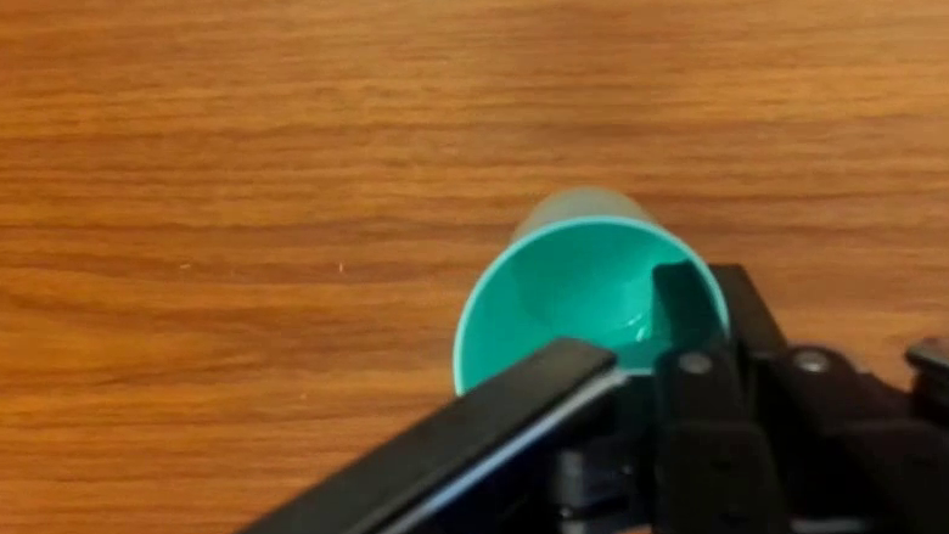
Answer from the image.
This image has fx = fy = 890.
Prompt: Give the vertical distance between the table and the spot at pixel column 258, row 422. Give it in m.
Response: ~0.000 metres

